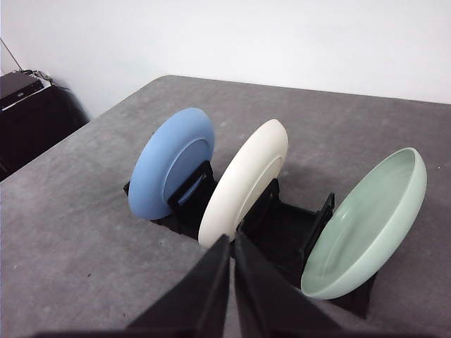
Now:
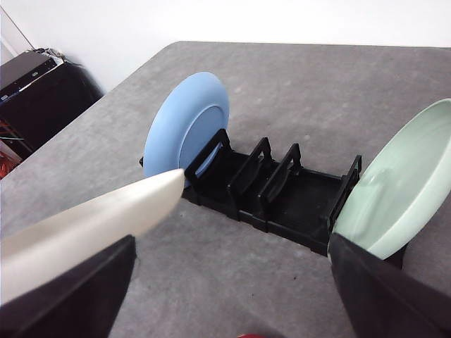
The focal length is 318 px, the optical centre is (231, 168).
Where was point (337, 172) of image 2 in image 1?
[313, 208]
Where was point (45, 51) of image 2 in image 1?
[33, 72]
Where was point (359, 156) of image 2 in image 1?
[332, 194]
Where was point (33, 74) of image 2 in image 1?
[18, 95]
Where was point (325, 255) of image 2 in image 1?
[299, 287]
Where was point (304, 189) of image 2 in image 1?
[281, 222]
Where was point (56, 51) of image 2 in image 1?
[44, 73]
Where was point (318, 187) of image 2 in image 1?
[295, 221]
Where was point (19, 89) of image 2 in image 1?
[2, 108]
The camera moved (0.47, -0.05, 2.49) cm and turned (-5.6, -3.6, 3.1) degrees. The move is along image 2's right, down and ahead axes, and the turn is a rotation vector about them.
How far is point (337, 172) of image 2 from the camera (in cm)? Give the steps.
Same point in image 1: (313, 208)
Lens distortion: small
Corrected for the turn = (313, 208) rotated by (5.6, 3.6, -3.1) degrees = (335, 172)
Shift in x = 335 − 337 = -2 px, too small to triangulate
Depth ≈ 48.7 cm
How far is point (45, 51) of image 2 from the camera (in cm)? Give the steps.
Same point in image 1: (33, 72)
Lens distortion: small
Corrected for the turn = (33, 72) rotated by (5.6, 3.6, -3.1) degrees = (48, 52)
Shift in x = 48 − 45 = 3 px, too small to triangulate
Depth ≈ 180.6 cm
